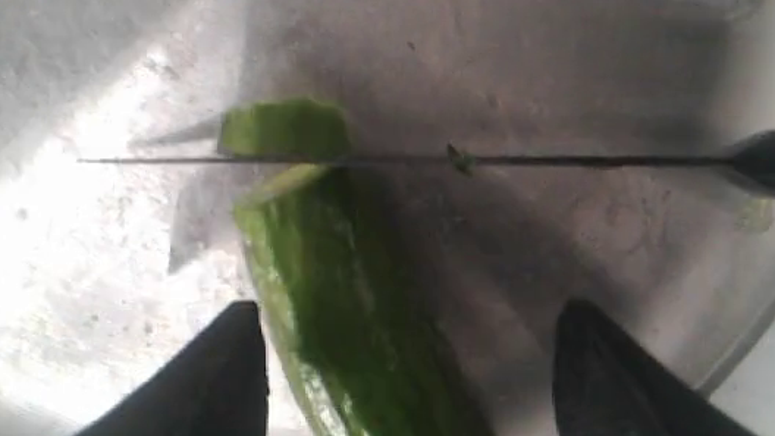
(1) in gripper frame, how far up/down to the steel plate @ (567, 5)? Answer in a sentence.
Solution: The gripper's vertical error to the steel plate @ (567, 5), expressed in its own frame, is 50 millimetres up.
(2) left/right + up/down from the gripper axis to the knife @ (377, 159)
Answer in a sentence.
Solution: The in-plane displacement from the gripper axis to the knife @ (377, 159) amounts to 7 millimetres left and 20 millimetres up.
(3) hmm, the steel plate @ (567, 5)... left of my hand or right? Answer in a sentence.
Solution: To bring the tool in line with the steel plate @ (567, 5), nudge it right.
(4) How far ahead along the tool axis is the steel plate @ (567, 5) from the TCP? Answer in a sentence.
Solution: Measured along the approach axis, the fingertips are short of the steel plate @ (567, 5) by 47 millimetres.
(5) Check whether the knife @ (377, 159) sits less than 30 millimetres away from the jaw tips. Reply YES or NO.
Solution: NO.
